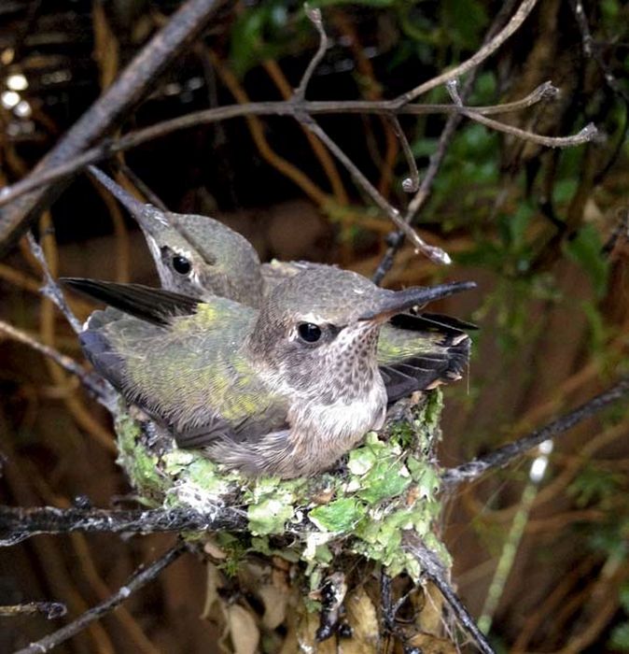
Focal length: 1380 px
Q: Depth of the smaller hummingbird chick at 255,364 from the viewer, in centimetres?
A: Looks like 18.0 cm.
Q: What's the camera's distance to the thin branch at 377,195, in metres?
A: About 0.155 m.
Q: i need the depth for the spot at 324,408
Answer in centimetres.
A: 17.7 cm.
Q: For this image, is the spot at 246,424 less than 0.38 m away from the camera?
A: yes
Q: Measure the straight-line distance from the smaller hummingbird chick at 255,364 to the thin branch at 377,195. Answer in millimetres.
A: About 36 mm, straight-line.
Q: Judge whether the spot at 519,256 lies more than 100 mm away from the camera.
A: yes
